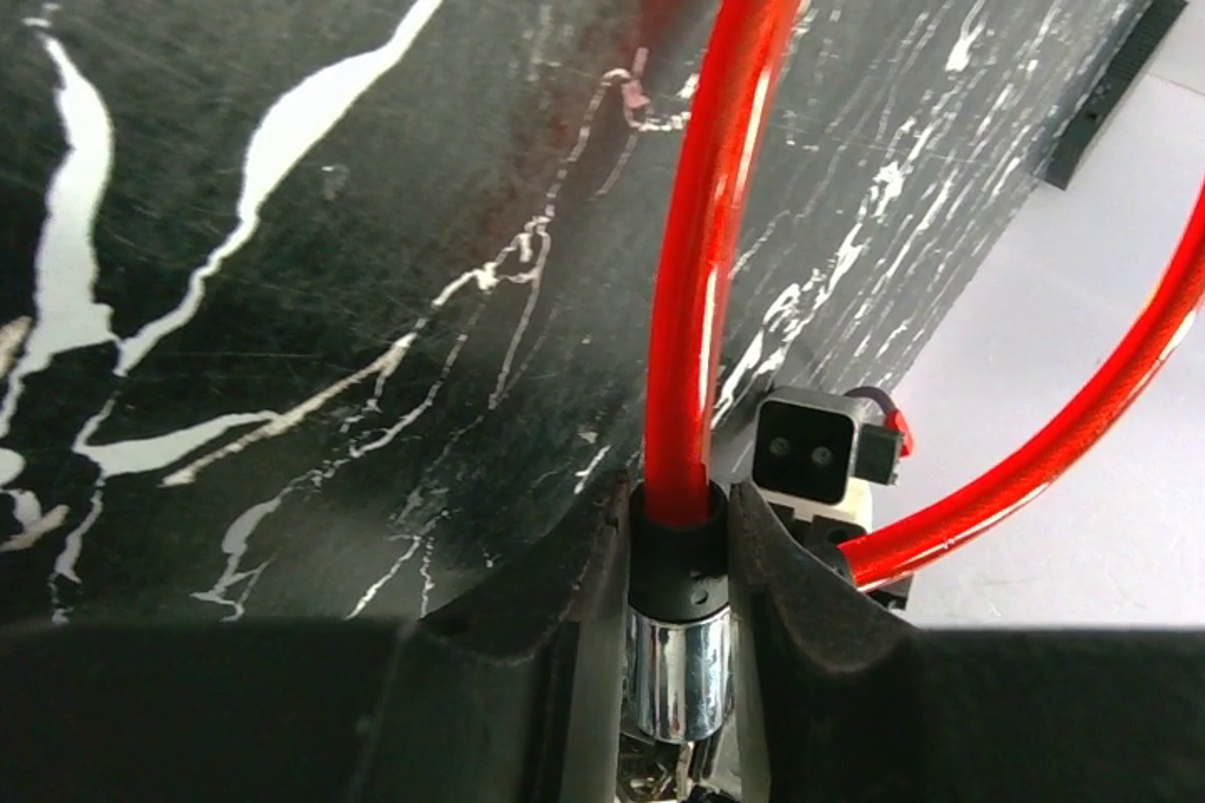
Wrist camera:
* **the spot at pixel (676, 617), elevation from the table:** 5.0 cm.
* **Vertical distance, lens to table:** 7.2 cm.
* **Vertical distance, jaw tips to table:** 3.5 cm.
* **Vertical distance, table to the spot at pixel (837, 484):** 4.7 cm.
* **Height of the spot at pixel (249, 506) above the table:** 0.0 cm.
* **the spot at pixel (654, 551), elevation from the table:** 4.0 cm.
